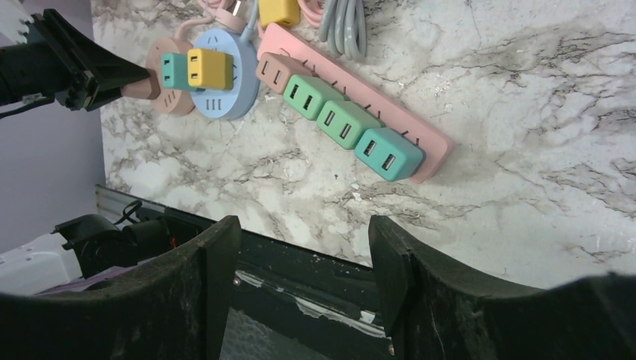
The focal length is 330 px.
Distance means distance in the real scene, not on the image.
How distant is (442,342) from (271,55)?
10.78 inches

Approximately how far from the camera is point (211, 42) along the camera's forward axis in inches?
15.67

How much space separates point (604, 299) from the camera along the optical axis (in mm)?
34

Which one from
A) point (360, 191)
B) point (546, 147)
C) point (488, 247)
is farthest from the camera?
point (360, 191)

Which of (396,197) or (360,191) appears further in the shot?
(360,191)

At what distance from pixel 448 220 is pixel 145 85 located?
43.3 centimetres

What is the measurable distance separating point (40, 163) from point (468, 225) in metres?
0.774

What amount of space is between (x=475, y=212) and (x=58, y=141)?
774mm

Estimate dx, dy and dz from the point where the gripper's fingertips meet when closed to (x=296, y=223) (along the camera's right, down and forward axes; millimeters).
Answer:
(-22, 32, 243)

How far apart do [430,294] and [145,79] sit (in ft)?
1.639

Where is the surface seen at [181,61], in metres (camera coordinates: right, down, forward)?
(-0.164, -0.142, 0.379)

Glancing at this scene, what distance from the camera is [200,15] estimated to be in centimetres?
44.8

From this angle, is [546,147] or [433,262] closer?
[433,262]

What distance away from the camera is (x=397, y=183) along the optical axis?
312 mm

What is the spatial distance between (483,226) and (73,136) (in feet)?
2.555

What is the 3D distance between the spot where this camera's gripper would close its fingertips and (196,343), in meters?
0.069

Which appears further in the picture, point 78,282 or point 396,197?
point 78,282

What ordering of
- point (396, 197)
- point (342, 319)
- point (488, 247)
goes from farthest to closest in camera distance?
point (342, 319)
point (396, 197)
point (488, 247)

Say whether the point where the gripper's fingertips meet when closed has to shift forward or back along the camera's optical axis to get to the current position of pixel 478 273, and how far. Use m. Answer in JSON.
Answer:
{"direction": "back", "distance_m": 0.067}

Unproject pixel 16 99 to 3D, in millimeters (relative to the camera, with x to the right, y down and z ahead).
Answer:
(-335, -91, 354)

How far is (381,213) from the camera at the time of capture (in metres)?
0.326

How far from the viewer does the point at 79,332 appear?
5.0 centimetres

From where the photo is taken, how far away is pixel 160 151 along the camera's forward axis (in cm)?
55.0

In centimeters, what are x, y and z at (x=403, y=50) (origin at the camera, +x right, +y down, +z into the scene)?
(7.5, -11.9, 29.3)

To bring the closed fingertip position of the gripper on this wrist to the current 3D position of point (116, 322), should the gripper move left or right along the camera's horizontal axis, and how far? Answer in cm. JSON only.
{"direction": "left", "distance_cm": 2.8}

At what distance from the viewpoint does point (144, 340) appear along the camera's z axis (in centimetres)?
6.5

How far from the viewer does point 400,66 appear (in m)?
0.296
